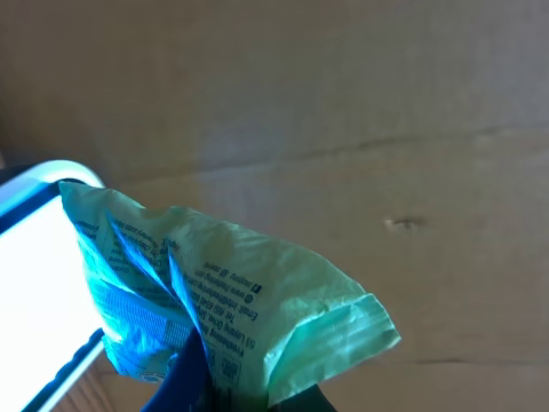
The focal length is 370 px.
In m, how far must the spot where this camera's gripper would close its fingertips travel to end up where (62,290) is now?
0.092

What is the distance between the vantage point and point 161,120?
0.203m

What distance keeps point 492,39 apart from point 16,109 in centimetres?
25.3

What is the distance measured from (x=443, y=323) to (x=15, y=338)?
22.1 cm

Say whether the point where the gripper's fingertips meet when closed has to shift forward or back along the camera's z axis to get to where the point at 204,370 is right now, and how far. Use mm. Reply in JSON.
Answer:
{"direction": "back", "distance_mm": 28}

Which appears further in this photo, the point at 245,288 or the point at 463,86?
the point at 463,86

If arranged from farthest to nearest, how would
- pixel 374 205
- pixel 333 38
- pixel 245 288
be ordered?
1. pixel 374 205
2. pixel 333 38
3. pixel 245 288

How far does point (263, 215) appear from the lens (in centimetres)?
21.7

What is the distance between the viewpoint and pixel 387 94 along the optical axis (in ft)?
0.608

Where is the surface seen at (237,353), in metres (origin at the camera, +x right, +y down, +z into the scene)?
(-0.007, 0.029, 0.072)

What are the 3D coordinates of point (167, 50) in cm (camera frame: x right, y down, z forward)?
(-5.6, -8.1, 18.9)

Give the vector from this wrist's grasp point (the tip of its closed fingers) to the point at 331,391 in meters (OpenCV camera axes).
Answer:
(0.046, 0.095, 0.166)

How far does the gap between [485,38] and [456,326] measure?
158 mm

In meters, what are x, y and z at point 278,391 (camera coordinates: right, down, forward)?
(0.001, 0.031, 0.062)

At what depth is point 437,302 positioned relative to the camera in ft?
0.735

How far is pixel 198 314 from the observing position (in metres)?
0.080

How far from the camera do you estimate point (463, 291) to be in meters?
0.219

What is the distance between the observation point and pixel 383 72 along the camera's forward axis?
0.597ft

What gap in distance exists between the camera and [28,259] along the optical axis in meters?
0.130

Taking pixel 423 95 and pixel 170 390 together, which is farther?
pixel 423 95

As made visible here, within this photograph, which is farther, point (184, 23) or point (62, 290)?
point (184, 23)

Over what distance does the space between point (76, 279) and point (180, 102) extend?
0.105m

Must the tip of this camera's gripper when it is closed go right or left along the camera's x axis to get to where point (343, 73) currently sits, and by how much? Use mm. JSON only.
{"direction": "right", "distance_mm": 41}

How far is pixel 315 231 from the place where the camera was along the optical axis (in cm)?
21.7

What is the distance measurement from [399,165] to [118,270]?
0.150 m

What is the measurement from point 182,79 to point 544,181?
0.190 m

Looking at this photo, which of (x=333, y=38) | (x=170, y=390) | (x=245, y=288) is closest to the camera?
(x=170, y=390)
